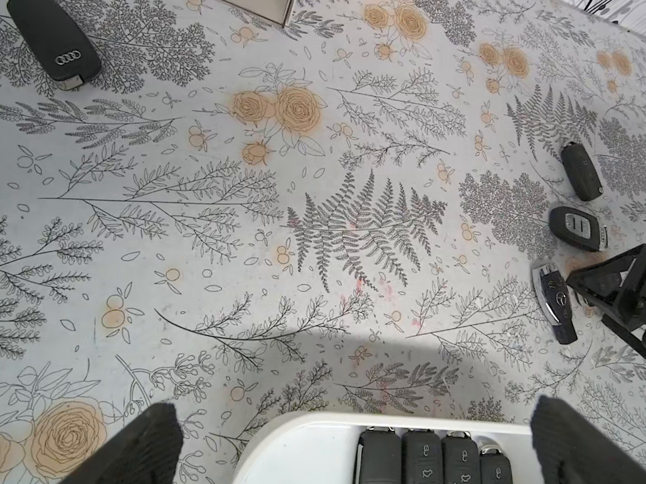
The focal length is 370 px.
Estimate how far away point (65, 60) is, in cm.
24.9
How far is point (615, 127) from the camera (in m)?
0.496
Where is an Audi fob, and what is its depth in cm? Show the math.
Location: (54, 42)
Endpoints: (32, 53), (75, 22)
Size in the image = sqrt((75 - 32)^2 + (53 - 22)^2) = 53 px
Physical size ≈ 3.4 cm
Distance from the camera = focal length * physical size / size in the image = 370 * 3.4 / 53 = 23.7 cm
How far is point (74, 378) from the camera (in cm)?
22.6
